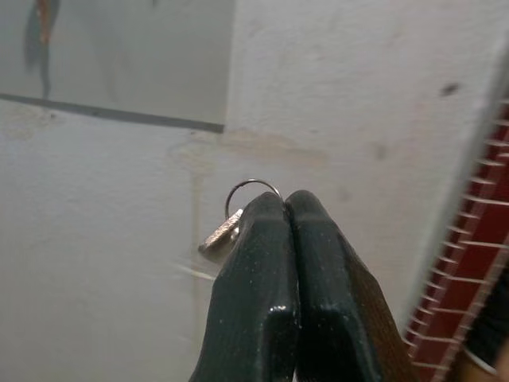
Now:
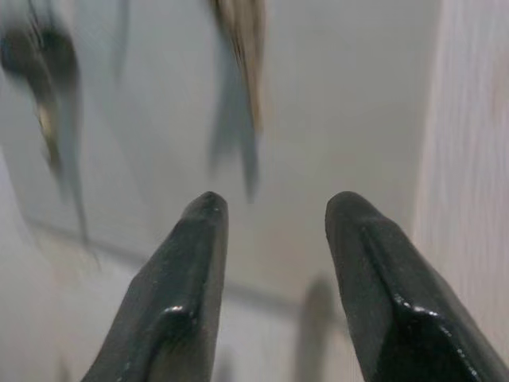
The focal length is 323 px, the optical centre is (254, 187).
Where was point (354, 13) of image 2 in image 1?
out of view
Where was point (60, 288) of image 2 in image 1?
[36, 147]
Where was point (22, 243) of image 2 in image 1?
out of view
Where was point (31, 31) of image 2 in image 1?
out of view
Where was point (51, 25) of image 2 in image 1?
out of view
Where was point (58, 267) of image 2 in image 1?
[39, 128]
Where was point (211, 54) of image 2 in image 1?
out of view
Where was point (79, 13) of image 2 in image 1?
out of view
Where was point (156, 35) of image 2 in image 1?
out of view
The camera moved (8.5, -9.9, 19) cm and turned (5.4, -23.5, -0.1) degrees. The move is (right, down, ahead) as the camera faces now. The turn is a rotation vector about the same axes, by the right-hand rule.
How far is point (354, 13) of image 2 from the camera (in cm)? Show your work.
Match in image 1: out of view, so can't triangulate
Estimated depth ~ 10.2 cm
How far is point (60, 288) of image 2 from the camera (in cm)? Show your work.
Match in image 1: (36, 147)
Lens distortion: small
Corrected for the turn = (36, 147) rotated by (-5.4, 23.5, 0.1) degrees = (195, 182)
Parallax in x = 195 - 60 = 135 px
Pixels from centre = 195 - 254 = -59 px
Depth = (focal length * move right - pixels from centre * move ahead) / parallax = (323 * 8.5 - (-59) * 19) / 135 = (2745.5 - (-1121)) / 135 = 3866.5 / 135 = 28.6 cm
